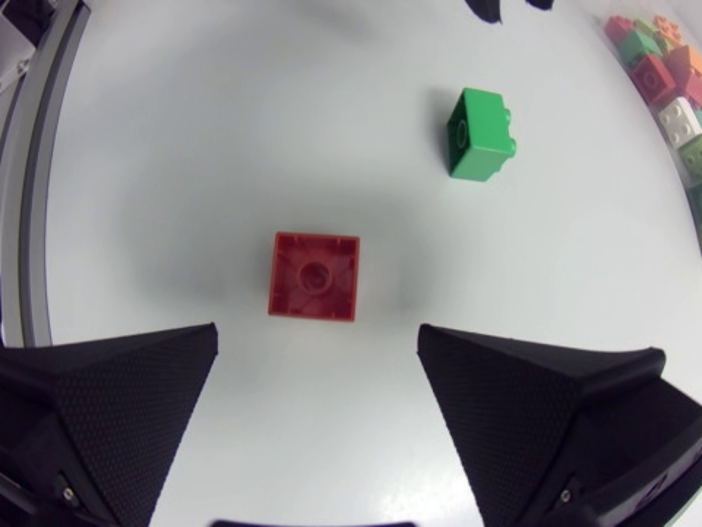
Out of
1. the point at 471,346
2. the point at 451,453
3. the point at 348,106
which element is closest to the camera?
the point at 471,346

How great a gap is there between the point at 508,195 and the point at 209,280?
14.9cm

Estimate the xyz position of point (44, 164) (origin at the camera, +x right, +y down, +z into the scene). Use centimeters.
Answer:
(-20.6, -6.5, 14.6)

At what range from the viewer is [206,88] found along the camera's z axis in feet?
0.52

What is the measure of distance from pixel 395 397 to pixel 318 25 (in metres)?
0.21

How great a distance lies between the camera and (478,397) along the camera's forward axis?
0.247 feet

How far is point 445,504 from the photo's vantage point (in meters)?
0.13

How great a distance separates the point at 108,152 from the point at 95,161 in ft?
0.04

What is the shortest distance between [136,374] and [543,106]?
0.23 metres

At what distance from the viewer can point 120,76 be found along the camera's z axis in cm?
16.3

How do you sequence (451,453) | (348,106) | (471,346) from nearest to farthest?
(471,346), (451,453), (348,106)

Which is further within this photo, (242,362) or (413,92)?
(413,92)

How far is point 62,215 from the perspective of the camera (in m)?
0.15

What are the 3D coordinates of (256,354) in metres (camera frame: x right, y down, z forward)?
(-0.041, 0.040, 0.138)

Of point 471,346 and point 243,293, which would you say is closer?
point 471,346

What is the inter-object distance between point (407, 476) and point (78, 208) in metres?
0.23

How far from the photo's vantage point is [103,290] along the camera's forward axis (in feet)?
0.46

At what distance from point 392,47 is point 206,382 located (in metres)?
0.20

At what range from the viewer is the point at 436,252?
0.15 meters

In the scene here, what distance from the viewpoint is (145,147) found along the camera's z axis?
0.15m

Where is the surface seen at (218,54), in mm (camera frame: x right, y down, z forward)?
(-79, -128, 163)

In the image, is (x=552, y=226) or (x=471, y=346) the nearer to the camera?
(x=471, y=346)

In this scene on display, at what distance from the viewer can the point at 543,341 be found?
0.458 ft
